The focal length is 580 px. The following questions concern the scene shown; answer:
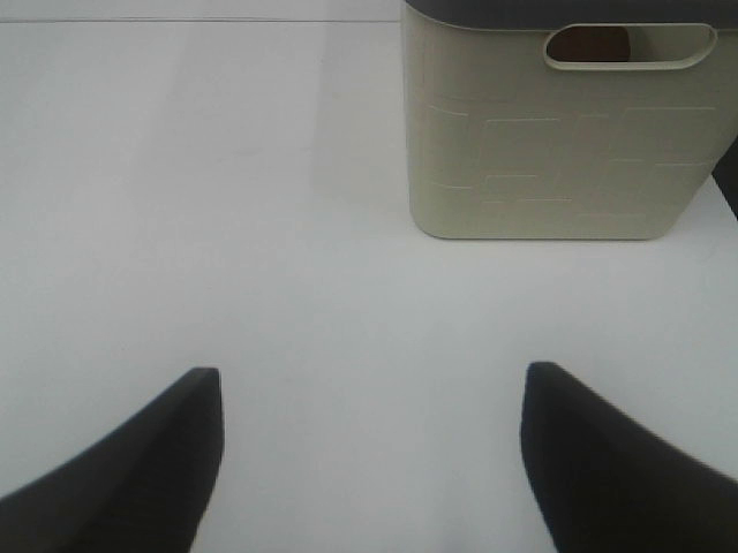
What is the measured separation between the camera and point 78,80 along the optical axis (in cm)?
62.3

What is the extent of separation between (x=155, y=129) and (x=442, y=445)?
408 millimetres

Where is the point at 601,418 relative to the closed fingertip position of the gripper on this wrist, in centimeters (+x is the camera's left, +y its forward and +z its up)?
(-3.7, -2.7, 0.5)

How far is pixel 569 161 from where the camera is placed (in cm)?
39.6

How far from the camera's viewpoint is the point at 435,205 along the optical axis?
1.454ft

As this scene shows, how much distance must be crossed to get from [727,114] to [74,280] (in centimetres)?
47.0

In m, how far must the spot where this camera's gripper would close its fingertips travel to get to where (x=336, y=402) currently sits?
0.273

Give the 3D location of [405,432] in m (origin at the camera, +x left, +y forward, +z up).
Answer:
(-0.023, 0.371, -0.113)

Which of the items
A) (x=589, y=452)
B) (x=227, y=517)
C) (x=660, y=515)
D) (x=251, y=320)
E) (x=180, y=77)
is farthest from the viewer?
(x=180, y=77)

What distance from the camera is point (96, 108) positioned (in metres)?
0.590

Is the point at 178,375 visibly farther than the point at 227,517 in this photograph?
Yes

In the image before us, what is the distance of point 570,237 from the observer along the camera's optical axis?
0.467 metres

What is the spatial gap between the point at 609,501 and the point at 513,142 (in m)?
0.323

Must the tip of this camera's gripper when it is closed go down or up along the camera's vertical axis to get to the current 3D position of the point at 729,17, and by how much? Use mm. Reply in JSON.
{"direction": "up", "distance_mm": 156}

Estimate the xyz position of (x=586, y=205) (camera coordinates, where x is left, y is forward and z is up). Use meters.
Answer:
(-0.162, 0.433, 0.038)

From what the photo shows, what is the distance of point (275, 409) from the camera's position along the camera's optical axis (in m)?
0.381

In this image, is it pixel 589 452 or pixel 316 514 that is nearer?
pixel 589 452

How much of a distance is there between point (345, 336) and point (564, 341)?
156 millimetres

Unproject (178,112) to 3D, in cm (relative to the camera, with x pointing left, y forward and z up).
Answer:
(19.3, 58.7, 14.6)

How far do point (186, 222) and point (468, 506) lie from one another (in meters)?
0.313

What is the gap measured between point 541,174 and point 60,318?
0.364m

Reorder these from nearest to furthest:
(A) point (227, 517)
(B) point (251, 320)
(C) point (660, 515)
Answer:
(C) point (660, 515) < (A) point (227, 517) < (B) point (251, 320)

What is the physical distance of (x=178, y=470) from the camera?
9.4 cm

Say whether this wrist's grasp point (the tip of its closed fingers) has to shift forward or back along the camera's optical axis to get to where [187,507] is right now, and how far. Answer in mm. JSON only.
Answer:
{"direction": "back", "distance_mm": 22}

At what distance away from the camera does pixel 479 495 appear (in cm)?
34.6

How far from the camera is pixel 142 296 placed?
44.1 cm

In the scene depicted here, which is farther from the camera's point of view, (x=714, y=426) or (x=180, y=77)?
(x=180, y=77)
